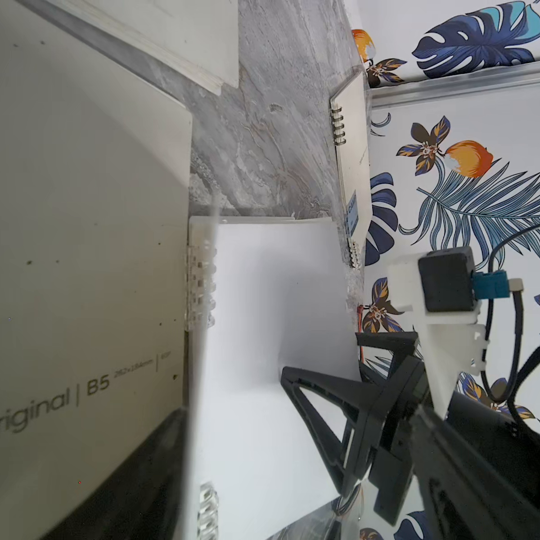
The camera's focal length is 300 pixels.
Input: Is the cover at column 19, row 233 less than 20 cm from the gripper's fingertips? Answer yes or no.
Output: yes
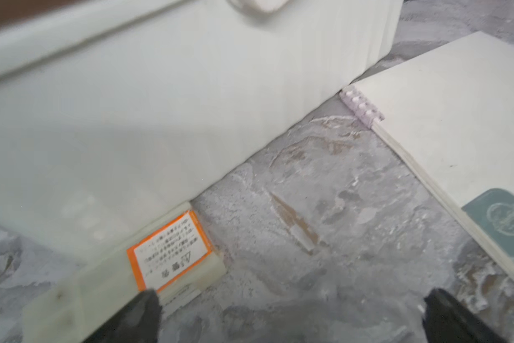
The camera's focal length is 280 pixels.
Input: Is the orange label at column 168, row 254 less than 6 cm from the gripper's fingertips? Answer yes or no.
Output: no
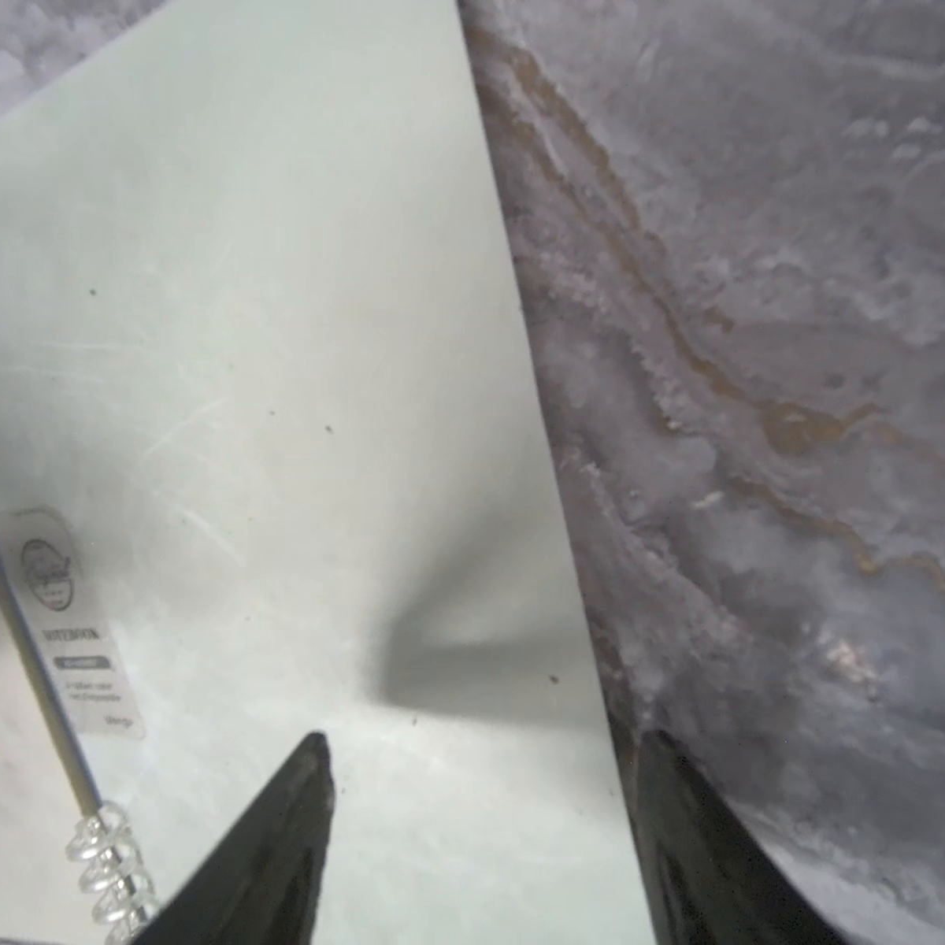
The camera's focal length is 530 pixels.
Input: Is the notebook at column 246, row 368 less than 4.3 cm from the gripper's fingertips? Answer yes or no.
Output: no
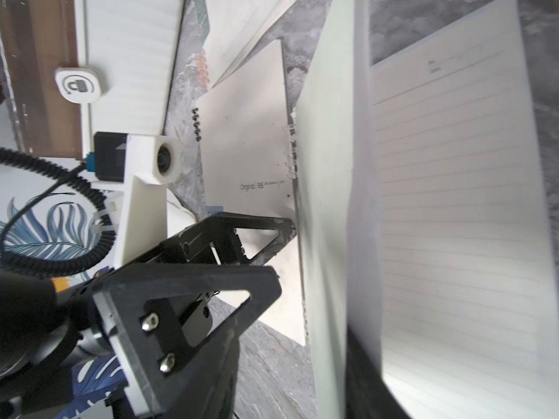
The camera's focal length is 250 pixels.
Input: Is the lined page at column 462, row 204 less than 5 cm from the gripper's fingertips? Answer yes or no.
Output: no
